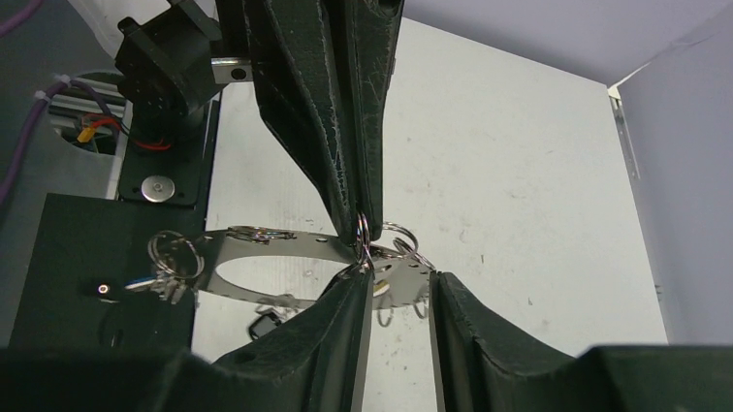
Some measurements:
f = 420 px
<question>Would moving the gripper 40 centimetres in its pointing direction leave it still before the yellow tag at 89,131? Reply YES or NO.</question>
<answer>NO</answer>
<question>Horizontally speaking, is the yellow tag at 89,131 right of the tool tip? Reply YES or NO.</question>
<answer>NO</answer>
